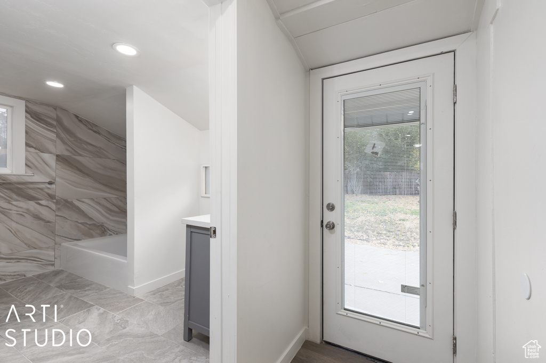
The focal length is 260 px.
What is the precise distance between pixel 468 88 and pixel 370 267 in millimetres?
1162

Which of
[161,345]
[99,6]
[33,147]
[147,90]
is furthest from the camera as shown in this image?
[33,147]

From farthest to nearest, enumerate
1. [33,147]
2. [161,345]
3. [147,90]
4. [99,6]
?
[33,147] > [147,90] > [161,345] > [99,6]

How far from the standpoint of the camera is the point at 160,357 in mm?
1608

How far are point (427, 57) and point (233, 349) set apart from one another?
1859 mm

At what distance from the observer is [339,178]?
173cm

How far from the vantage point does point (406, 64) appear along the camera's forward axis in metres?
1.56

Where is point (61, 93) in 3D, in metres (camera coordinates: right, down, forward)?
(-2.25, -0.93, 2.74)

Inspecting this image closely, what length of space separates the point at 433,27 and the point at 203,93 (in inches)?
71.9

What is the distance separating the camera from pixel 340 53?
64.9 inches

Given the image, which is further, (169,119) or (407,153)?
(169,119)

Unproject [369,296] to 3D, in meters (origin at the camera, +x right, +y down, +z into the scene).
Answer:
(0.62, 0.74, 1.65)

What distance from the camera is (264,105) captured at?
4.38ft

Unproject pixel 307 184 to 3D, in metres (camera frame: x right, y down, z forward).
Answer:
(0.24, 0.02, 1.84)

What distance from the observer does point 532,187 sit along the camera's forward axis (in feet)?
2.28

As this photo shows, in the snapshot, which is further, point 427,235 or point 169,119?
point 169,119

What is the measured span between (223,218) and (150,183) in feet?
5.91

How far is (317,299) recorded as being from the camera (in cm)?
179

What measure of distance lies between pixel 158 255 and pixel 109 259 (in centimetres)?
52

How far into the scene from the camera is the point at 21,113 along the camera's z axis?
285 centimetres

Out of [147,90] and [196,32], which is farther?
[147,90]

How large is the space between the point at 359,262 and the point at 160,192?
210 centimetres

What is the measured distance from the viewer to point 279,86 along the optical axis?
1478 millimetres
